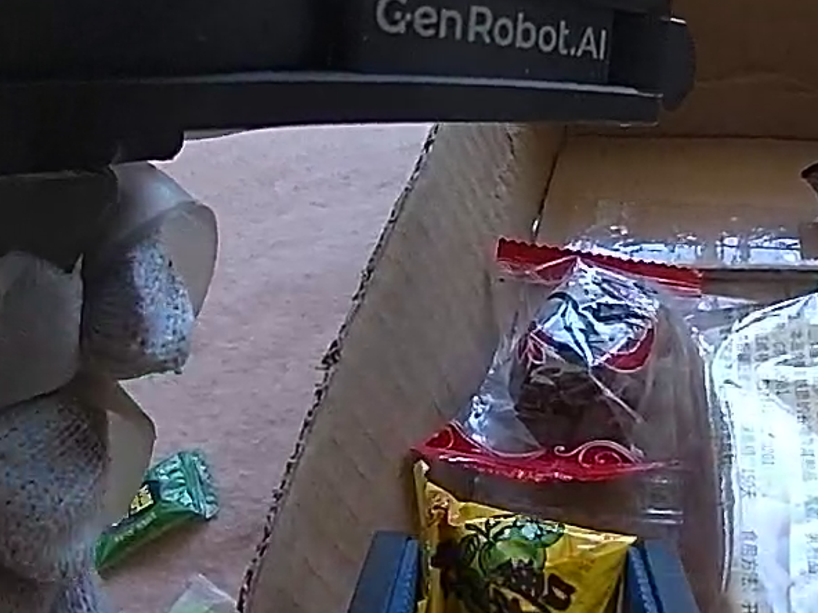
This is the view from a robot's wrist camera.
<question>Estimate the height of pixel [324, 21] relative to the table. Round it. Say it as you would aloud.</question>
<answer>fourteen centimetres</answer>
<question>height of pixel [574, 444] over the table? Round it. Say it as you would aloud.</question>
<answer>three centimetres</answer>
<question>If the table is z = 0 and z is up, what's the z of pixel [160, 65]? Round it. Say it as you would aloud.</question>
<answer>fifteen centimetres</answer>
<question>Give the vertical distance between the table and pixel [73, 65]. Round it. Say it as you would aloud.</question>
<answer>fifteen centimetres</answer>
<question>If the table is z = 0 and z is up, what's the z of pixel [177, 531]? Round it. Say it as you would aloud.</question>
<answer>zero centimetres</answer>
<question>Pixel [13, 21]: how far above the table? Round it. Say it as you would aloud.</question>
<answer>fifteen centimetres</answer>
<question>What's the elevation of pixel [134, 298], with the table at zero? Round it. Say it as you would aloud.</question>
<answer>eleven centimetres</answer>
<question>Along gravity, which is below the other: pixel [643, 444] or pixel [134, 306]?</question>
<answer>pixel [643, 444]</answer>
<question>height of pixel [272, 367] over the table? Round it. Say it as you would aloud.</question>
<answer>zero centimetres</answer>
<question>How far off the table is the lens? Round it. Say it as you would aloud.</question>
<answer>seventeen centimetres</answer>
